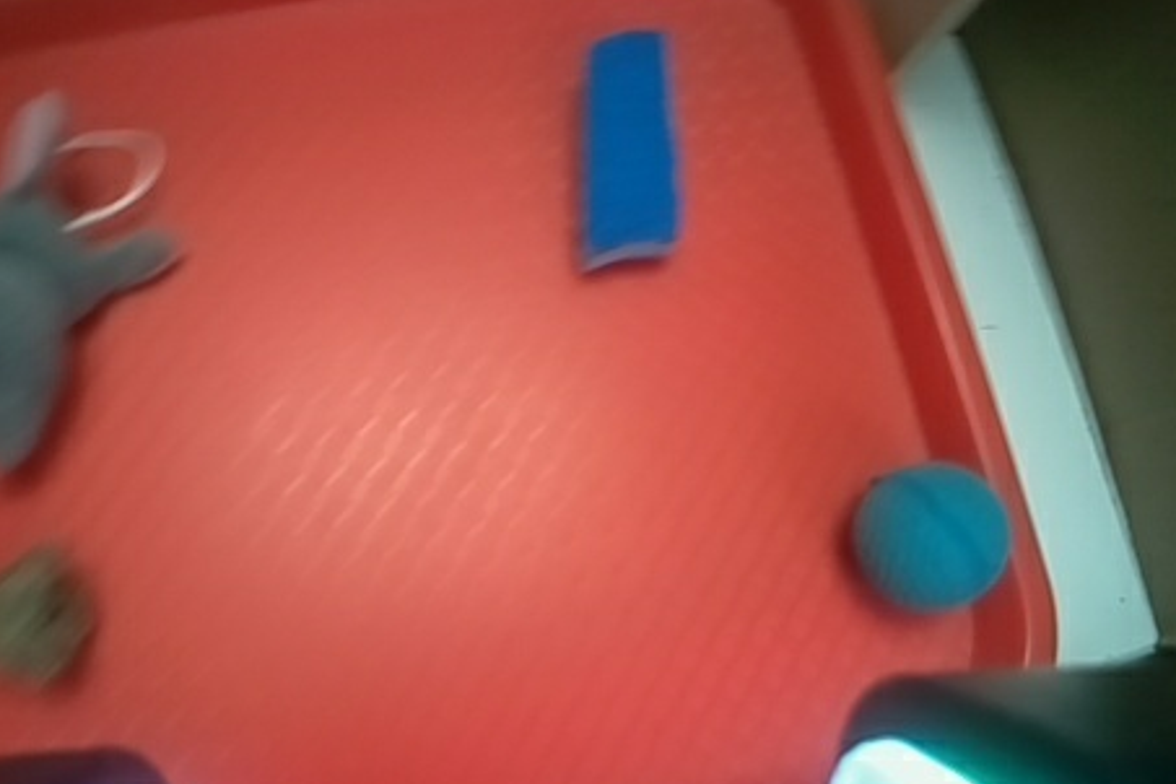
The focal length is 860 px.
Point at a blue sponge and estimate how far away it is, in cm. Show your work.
Pixel: (629, 151)
Endpoints: (582, 150), (676, 150)
Apparent size = 676 - 582 = 94 px
Physical size ≈ 2.7 cm
Distance = focal length * physical size / apparent size = 860 * 2.7 / 94 = 24.7 cm
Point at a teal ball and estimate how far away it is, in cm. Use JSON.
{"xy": [935, 533], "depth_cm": 22.5}
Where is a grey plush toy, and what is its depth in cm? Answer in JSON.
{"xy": [1, 310], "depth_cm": 20.2}
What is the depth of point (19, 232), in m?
0.218
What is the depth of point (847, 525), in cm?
25.6
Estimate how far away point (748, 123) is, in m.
0.273
